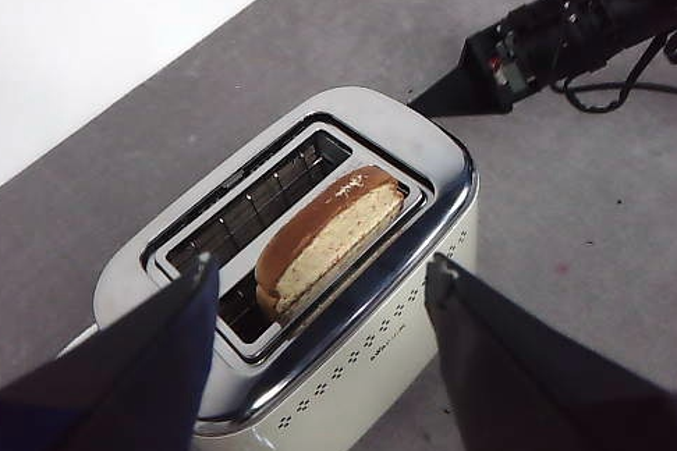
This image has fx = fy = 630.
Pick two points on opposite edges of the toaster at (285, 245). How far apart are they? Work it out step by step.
Physical size ~ 22.0 cm
Opposite edges: (216, 168), (409, 385)
Size in pixels = sqrt((409 - 216)**2 + (385 - 168)**2) = 290 px
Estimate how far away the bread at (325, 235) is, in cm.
37.0
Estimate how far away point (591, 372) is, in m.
0.084
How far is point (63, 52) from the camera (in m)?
0.711
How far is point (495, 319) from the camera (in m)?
0.099
